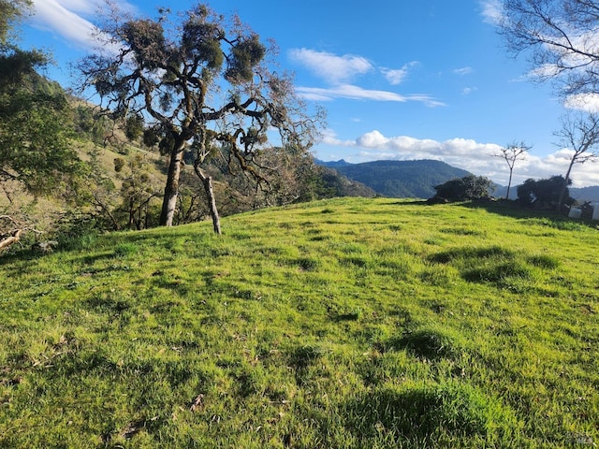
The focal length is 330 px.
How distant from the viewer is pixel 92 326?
606cm

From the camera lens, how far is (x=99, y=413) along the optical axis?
12.8 feet

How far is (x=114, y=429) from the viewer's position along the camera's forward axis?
12.0 feet

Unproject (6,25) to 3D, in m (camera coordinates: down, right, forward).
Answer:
(-10.23, -15.09, 17.05)

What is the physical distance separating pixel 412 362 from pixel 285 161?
53.3 feet

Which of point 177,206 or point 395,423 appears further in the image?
point 177,206

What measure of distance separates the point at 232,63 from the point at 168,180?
760 centimetres

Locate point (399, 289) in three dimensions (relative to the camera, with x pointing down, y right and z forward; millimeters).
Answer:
(1511, 2315, 7699)

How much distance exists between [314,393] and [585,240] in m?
14.2

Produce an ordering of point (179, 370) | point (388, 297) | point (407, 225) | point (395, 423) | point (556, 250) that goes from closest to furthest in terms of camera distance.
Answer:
point (395, 423)
point (179, 370)
point (388, 297)
point (556, 250)
point (407, 225)

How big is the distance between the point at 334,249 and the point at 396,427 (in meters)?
7.28

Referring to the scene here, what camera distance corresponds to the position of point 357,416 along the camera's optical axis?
375 centimetres

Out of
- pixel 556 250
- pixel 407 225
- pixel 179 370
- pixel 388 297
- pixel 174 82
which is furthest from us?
pixel 174 82

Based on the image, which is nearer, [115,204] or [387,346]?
[387,346]

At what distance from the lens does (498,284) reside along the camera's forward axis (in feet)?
25.7

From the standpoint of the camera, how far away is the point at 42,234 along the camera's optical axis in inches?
507

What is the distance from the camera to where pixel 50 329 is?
5.88 meters

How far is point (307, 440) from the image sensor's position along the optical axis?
346cm

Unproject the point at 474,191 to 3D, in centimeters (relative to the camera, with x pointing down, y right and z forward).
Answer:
(-313, 1656, 3128)

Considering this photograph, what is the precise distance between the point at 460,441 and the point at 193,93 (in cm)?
1977

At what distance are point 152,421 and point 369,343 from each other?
331 centimetres

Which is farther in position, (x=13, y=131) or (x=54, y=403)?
(x=13, y=131)

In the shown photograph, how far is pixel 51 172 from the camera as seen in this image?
1761cm
